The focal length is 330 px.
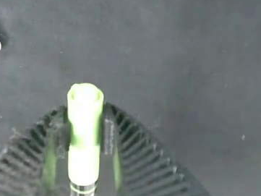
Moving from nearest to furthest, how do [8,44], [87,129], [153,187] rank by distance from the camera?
[153,187]
[87,129]
[8,44]

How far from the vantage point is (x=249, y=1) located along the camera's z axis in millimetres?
210

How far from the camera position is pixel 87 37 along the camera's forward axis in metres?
0.208

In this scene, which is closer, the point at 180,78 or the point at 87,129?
the point at 87,129

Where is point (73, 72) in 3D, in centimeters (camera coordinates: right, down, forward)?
(-3.8, -1.7, 21.8)

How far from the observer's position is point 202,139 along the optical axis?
0.254m

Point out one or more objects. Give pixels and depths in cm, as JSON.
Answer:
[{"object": "marker", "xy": [84, 126], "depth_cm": 12.2}]

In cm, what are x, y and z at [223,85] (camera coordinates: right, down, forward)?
(6.4, -0.9, 23.5)

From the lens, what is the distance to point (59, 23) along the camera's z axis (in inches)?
7.94

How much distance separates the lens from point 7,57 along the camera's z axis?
20.8 cm

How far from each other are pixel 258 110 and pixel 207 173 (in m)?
0.063

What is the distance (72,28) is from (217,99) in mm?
113

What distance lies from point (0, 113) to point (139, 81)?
10.0 cm

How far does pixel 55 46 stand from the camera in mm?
208

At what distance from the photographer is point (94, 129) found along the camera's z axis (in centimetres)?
12.4

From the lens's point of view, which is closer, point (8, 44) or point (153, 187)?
point (153, 187)

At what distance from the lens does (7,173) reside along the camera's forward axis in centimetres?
9.1
